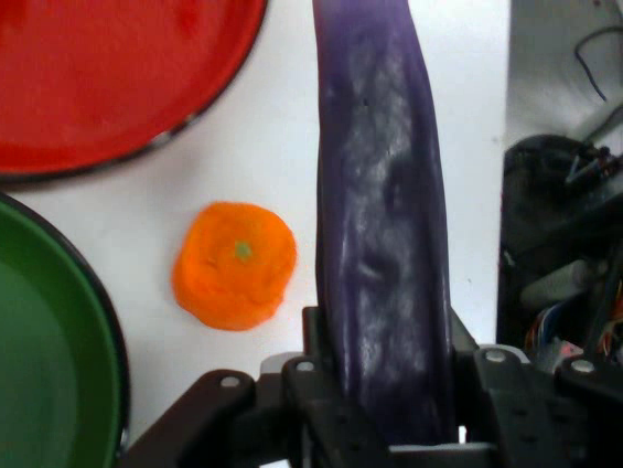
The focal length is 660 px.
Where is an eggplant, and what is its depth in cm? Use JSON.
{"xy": [386, 221], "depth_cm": 16.5}
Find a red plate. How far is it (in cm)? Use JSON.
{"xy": [84, 77], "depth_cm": 35.5}
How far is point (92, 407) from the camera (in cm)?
30.3
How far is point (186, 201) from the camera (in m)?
0.357
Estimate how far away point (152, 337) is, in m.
0.339
